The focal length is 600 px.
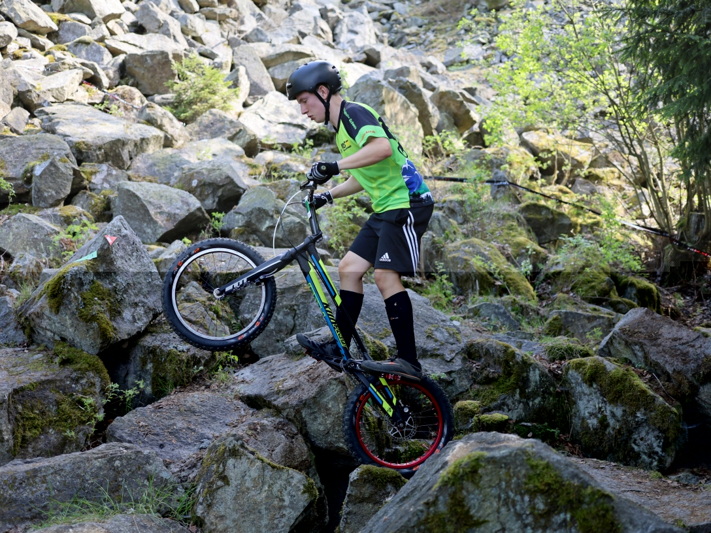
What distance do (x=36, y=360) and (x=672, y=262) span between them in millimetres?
9739

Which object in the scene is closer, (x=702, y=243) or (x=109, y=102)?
(x=702, y=243)

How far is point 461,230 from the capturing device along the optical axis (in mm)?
10606

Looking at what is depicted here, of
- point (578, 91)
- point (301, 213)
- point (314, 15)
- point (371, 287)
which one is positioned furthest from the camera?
point (314, 15)

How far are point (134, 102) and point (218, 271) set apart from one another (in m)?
10.8

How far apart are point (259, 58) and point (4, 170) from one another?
36.1 ft

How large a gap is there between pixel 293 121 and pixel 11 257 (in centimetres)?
887

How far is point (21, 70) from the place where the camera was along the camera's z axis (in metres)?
13.3

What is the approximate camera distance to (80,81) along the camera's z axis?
13.5 m

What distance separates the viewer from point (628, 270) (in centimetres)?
1023

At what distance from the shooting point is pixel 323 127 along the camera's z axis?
1431 cm

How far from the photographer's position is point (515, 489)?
2.50 metres

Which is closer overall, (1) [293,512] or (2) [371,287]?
(1) [293,512]

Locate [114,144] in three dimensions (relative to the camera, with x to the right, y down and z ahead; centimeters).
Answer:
(-422, -213, 1056)

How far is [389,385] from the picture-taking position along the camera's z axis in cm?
441

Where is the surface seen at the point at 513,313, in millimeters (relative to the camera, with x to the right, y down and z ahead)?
(2113, 632, 8019)

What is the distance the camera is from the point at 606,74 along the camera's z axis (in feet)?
35.1

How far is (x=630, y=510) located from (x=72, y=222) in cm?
799

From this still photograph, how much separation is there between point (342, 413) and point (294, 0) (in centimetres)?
2614

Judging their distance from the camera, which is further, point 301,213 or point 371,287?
point 301,213

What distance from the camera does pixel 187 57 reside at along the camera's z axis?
16027 millimetres

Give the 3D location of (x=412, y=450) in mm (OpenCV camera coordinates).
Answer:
(431, 1385, 4533)

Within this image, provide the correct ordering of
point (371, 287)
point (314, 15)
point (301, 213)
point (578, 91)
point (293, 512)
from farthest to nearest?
point (314, 15), point (578, 91), point (301, 213), point (371, 287), point (293, 512)
